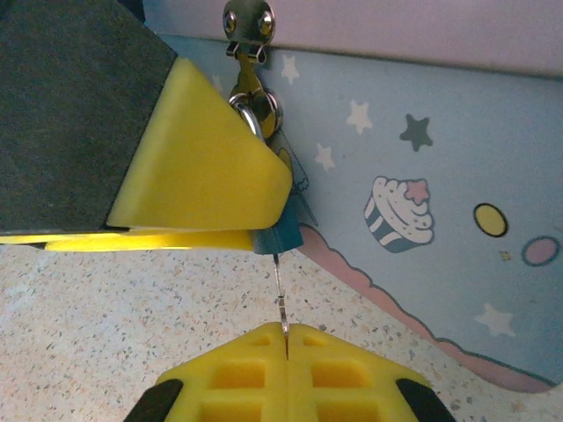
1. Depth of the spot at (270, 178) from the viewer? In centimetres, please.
8.2
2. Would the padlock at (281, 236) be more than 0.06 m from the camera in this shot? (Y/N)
Y
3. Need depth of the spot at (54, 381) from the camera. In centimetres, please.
21.8
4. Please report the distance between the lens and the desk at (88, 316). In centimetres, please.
24.0
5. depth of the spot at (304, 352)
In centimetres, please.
7.4
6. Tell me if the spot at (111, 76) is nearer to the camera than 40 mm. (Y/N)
N
